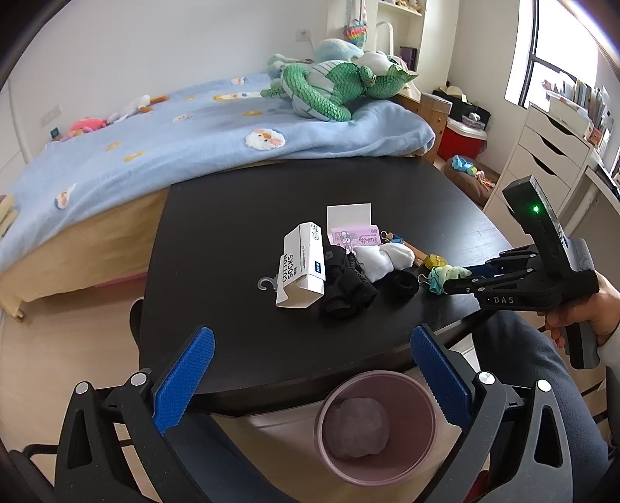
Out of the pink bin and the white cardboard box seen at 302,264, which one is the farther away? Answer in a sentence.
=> Of the pink bin and the white cardboard box seen at 302,264, the one with the larger depth is the pink bin.
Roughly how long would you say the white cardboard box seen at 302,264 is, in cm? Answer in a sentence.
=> From one end to the other, the white cardboard box seen at 302,264 is roughly 8.6 centimeters.
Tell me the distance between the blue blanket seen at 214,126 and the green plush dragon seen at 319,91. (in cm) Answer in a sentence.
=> The straight-line distance between the blue blanket seen at 214,126 and the green plush dragon seen at 319,91 is 29.9 centimeters.
